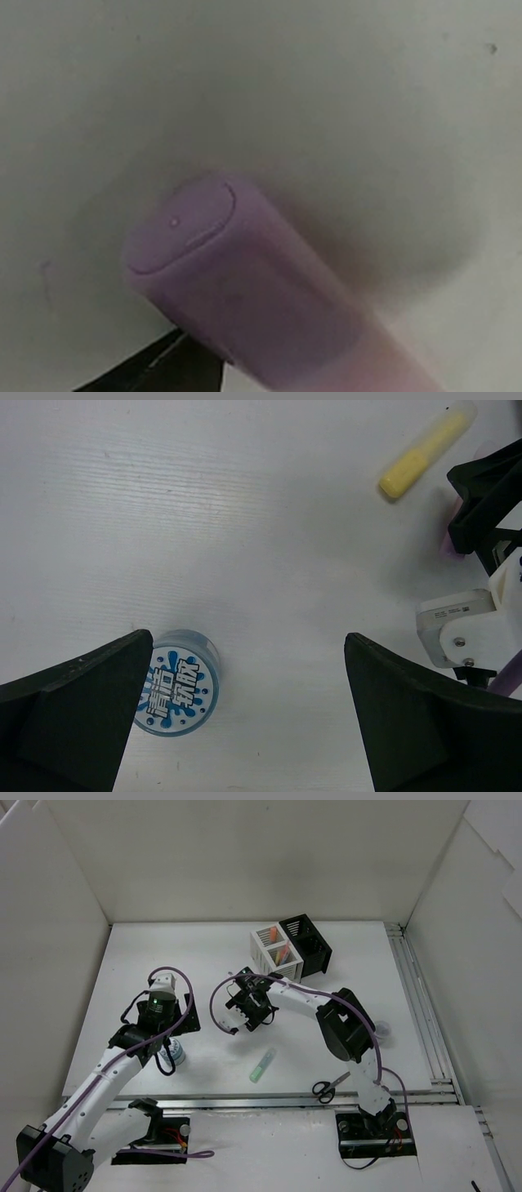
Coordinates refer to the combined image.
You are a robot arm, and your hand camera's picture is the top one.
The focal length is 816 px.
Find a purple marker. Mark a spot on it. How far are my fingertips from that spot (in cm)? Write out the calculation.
Where the fingertips would meet: at (383, 335), depth ≈ 14.9 cm
Purple marker: at (298, 330), depth ≈ 13.3 cm
Forward = object depth − fingertip depth = 13.3 − 14.9 = -1.6 cm
Right of the fingertips ≈ -1.4 cm
Down from the fingertips ≈ -0.3 cm
Straight-line distance = √(forward² + right² + down²) = √((-1.6)² + (-1.4)² + (-0.3)²) = 2.1 cm
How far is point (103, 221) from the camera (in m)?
0.123
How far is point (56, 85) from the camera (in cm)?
10.6
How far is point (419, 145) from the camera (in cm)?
13.7
